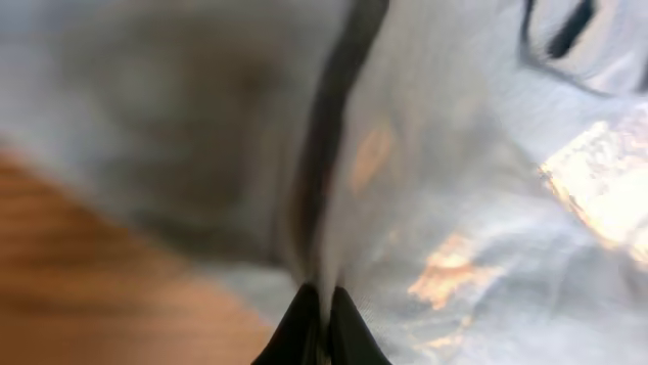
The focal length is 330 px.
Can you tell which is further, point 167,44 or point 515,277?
point 515,277

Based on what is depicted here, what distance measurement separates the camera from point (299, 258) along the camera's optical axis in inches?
4.35

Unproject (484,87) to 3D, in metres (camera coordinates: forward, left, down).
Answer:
(0.113, -0.055, -0.033)

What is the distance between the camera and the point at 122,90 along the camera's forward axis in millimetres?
89

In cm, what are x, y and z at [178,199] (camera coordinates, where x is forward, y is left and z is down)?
(10.0, 4.4, 0.5)

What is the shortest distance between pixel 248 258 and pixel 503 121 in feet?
0.332

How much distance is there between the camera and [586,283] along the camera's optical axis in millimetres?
138

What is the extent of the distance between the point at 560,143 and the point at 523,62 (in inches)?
1.42

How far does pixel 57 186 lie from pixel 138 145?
26mm

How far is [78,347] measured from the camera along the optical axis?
0.111 m

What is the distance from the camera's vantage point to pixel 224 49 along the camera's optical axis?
91mm

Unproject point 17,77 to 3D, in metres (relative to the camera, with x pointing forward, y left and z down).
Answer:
(0.085, 0.078, -0.027)

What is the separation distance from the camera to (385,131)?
10.8 centimetres

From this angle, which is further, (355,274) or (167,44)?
(355,274)

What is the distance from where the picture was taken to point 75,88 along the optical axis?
87 millimetres

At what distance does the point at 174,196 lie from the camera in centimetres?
9.9

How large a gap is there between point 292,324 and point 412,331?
0.078 m

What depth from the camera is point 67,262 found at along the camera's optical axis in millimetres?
102

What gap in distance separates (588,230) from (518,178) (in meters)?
0.043

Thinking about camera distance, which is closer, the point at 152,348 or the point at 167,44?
the point at 167,44
